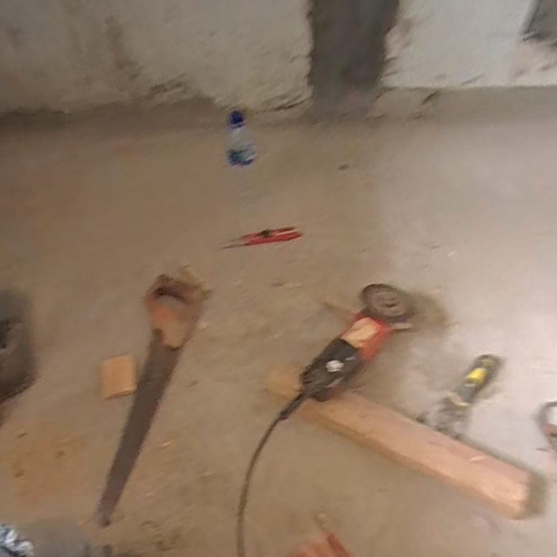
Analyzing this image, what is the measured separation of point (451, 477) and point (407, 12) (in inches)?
41.10

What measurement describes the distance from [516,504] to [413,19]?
1.068m

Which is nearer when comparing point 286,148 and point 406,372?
point 406,372

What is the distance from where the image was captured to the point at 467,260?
947 millimetres

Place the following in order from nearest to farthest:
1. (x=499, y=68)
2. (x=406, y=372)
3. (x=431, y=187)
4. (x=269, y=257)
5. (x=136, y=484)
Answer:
1. (x=136, y=484)
2. (x=406, y=372)
3. (x=269, y=257)
4. (x=431, y=187)
5. (x=499, y=68)

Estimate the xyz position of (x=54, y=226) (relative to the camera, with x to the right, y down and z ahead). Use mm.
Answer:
(-640, -148, 1244)

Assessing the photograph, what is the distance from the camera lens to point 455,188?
107.7cm

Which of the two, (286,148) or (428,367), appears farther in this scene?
(286,148)

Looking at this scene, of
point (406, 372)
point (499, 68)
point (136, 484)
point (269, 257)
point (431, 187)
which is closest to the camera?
point (136, 484)

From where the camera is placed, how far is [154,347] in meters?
0.800

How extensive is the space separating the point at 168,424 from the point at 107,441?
0.330 feet

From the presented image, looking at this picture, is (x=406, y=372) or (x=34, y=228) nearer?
(x=406, y=372)

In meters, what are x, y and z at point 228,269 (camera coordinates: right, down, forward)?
(-0.107, -0.019, 0.934)

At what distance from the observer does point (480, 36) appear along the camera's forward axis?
1109 mm

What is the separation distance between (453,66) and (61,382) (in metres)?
1.207

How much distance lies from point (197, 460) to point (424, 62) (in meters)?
1.111

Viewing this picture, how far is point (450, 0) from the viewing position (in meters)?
1.043

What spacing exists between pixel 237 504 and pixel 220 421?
0.130 metres

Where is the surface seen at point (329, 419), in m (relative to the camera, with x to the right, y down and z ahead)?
(0.080, 0.224, 0.692)

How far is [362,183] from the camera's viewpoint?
1086 millimetres

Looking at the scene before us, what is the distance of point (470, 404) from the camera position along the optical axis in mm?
735

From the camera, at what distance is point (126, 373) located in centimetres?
75.1

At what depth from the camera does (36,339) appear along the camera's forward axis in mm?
815
